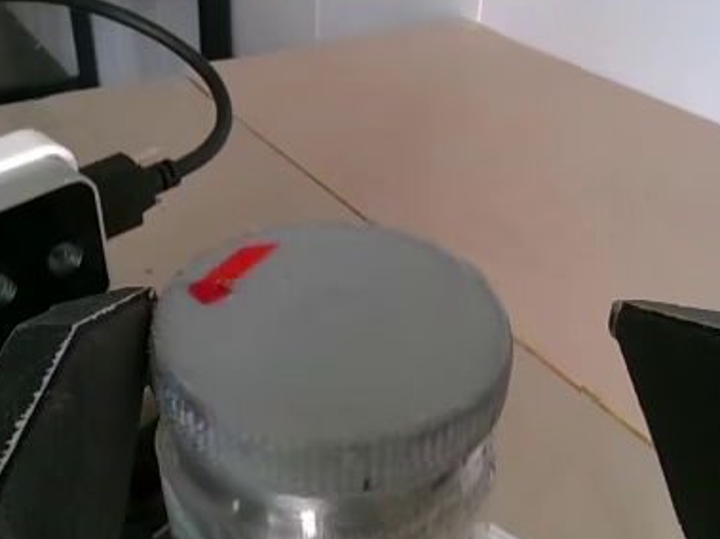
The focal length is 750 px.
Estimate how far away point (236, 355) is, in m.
0.09
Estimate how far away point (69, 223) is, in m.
0.17
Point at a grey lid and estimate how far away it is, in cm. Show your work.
Position in the image: (327, 334)
Opposite edges: (154, 359), (510, 359)
Apparent size = 510 - 154 = 356 px
Real size: about 4.3 cm
Depth = focal length * real size / apparent size = 750 * 4.3 / 356 = 9.1 cm
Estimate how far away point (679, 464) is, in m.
0.09
